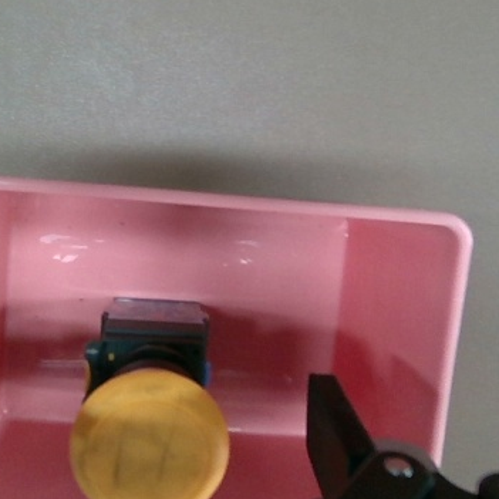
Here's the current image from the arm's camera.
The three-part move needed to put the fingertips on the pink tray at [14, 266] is 5.3 centimeters to the left, 2.5 centimeters up and 4.5 centimeters forward.
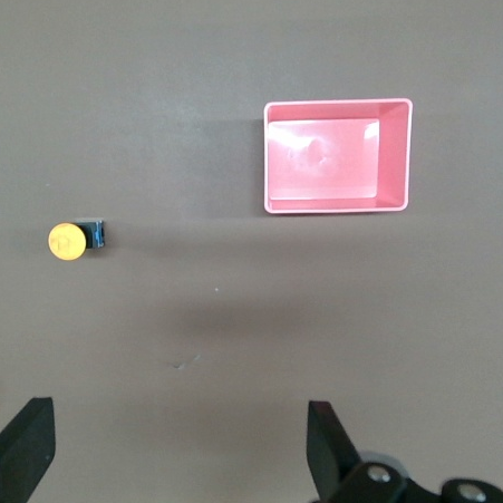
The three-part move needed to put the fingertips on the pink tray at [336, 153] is 15.4 centimeters to the right, 13.7 centimeters up and 34.6 centimeters forward.
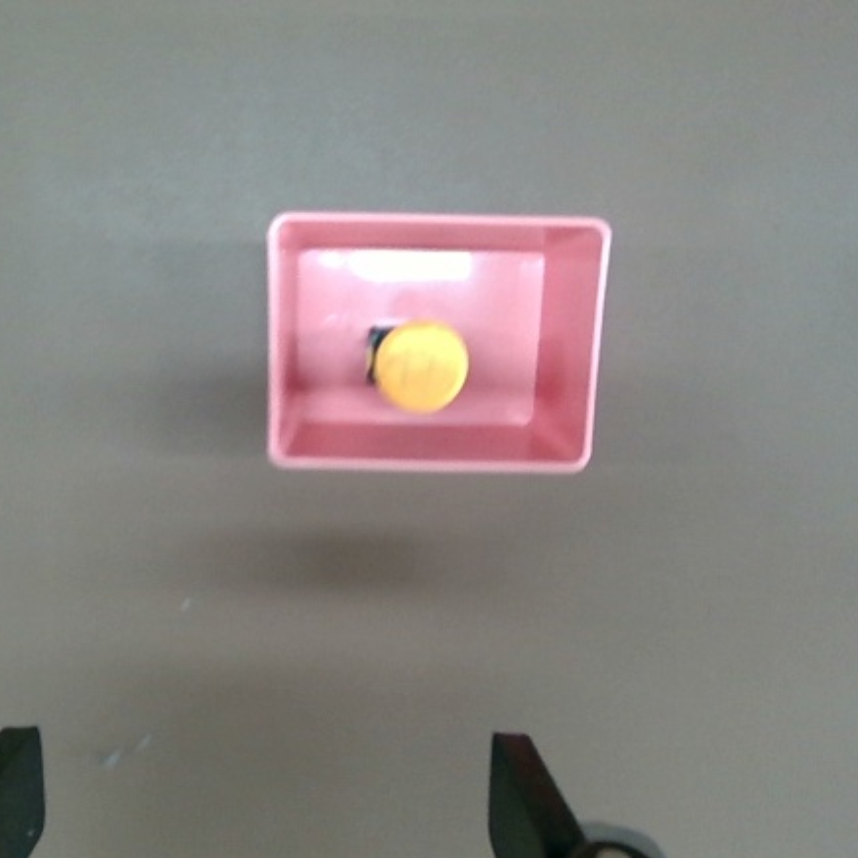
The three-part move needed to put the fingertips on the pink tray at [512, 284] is 11.0 centimeters to the right, 13.1 centimeters up and 24.3 centimeters forward.
